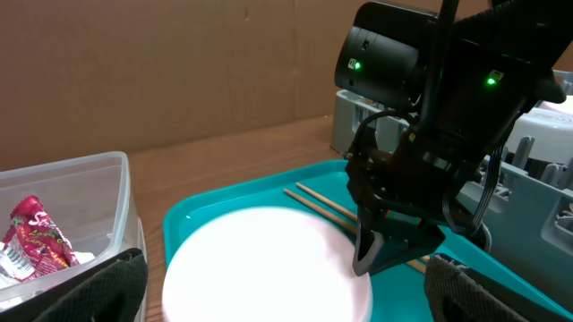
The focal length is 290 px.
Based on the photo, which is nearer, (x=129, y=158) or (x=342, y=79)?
(x=342, y=79)

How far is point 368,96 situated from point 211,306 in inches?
8.75

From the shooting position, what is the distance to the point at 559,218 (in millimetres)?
256

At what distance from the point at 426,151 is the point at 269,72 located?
18.17 inches

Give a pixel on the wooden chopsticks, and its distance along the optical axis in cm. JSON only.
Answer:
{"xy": [319, 209], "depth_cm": 38.6}

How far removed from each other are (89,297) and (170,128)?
1.800ft

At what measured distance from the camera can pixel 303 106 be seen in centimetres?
67.4

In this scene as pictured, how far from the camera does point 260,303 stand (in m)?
0.26

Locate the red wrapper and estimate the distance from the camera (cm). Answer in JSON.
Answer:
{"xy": [36, 234], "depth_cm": 24.3}

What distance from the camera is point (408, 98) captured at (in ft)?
0.66

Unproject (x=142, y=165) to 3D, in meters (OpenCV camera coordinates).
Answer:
(-0.259, 0.007, 0.518)

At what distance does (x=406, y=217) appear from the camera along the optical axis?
21.6 cm

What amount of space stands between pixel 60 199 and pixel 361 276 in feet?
1.09

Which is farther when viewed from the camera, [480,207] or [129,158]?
[129,158]

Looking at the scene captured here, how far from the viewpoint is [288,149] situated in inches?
21.74

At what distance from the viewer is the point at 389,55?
0.646 feet

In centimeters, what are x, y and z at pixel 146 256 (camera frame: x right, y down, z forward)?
(-16.0, 10.7, 32.7)

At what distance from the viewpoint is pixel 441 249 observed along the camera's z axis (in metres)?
0.32

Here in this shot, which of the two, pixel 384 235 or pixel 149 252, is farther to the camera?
pixel 149 252
